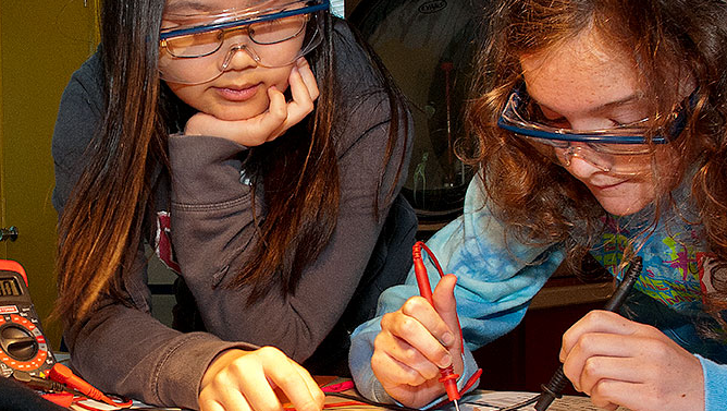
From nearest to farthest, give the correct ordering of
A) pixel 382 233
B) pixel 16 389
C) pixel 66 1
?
pixel 16 389 < pixel 382 233 < pixel 66 1

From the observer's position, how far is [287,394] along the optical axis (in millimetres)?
855

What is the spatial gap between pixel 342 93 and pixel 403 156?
0.40ft

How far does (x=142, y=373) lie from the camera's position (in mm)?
1039

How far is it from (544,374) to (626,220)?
843 millimetres

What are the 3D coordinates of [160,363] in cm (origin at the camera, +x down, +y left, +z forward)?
(17, 22, 103)

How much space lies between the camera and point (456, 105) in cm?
203

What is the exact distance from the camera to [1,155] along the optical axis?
3.81 meters

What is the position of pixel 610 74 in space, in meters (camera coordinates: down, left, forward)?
(-0.12, -0.23, 0.86)

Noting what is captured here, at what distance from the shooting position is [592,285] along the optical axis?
1.82 m

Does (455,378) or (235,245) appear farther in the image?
(235,245)

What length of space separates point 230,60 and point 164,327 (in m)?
0.33

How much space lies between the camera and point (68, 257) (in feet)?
3.80

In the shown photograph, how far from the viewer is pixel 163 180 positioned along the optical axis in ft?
4.19

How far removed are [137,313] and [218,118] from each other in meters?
0.27

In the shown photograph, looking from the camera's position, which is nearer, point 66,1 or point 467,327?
point 467,327

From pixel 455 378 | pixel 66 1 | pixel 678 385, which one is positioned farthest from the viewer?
pixel 66 1

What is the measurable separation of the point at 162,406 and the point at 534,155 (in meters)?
0.49

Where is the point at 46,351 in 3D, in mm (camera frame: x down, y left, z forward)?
(171, 372, 1126)

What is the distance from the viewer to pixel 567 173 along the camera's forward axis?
106 centimetres

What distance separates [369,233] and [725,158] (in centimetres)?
48

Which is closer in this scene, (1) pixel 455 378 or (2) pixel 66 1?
(1) pixel 455 378

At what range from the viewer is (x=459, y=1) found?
6.58 ft
